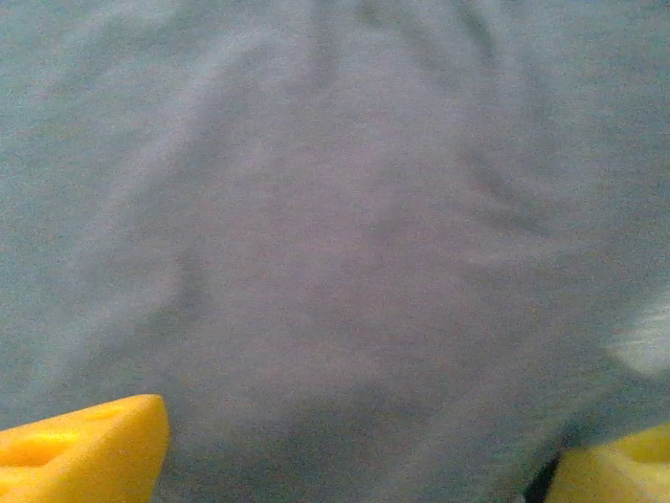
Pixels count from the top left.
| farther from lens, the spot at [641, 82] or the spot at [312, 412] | spot at [641, 82] |
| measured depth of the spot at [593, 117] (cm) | 14.4 |
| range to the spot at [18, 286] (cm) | 12.9 |
